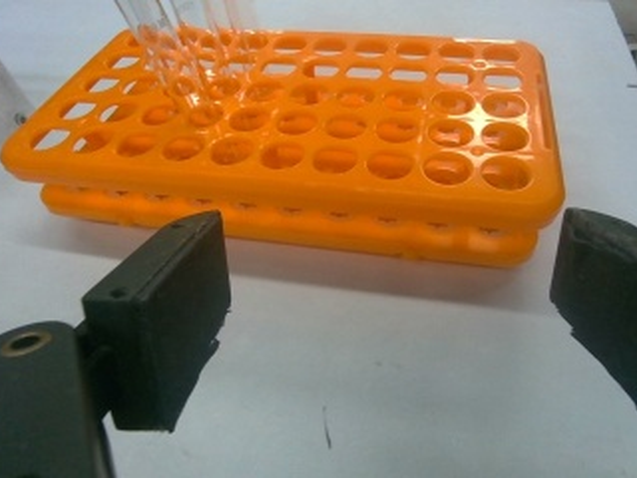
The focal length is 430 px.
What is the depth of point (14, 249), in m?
0.220
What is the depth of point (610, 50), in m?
0.311
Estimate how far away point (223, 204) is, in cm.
19.1
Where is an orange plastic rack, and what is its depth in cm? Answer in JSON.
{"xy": [377, 150], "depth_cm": 17.8}
